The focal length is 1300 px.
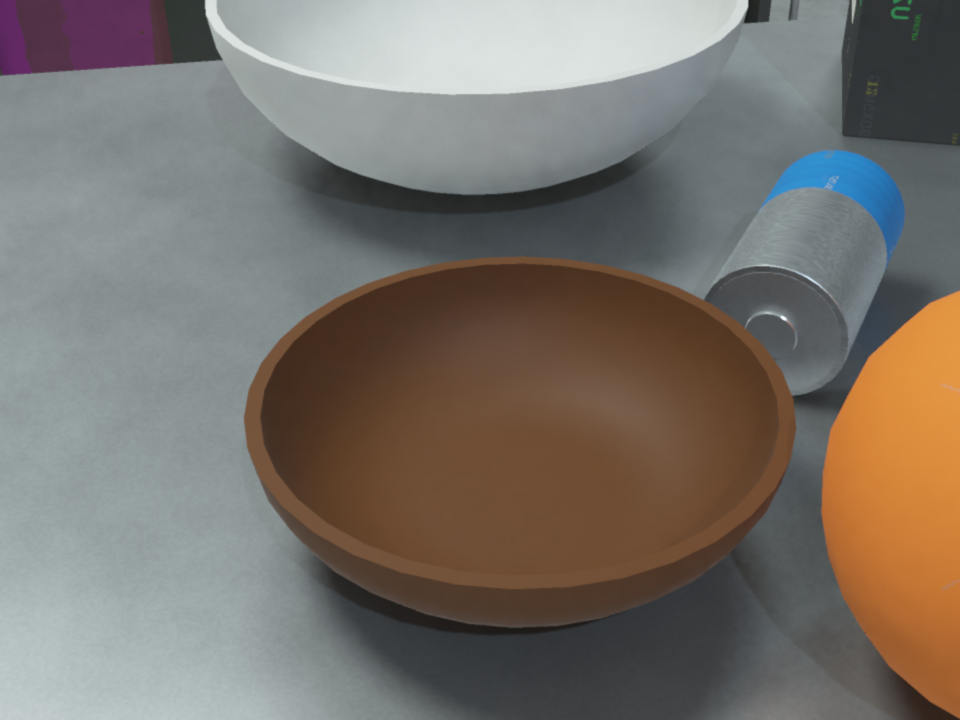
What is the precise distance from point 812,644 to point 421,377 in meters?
0.099

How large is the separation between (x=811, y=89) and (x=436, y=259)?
0.532 feet

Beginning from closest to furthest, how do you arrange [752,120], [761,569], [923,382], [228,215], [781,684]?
1. [923,382]
2. [781,684]
3. [761,569]
4. [228,215]
5. [752,120]

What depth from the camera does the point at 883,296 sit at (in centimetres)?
32.4

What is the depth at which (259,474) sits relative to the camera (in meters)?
0.226

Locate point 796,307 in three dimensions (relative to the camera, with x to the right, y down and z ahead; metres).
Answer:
(0.067, -0.011, 0.275)

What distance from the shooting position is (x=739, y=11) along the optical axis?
353mm

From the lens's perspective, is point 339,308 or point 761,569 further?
point 339,308

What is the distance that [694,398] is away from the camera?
0.879ft

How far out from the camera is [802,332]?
0.912ft

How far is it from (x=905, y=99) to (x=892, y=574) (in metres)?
0.236

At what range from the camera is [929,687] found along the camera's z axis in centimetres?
19.6

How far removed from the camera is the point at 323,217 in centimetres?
36.1

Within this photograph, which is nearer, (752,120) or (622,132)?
(622,132)

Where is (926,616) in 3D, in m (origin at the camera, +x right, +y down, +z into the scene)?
(0.064, 0.037, 0.186)

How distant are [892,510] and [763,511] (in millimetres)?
36

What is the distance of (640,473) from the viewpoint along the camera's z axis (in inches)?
10.34
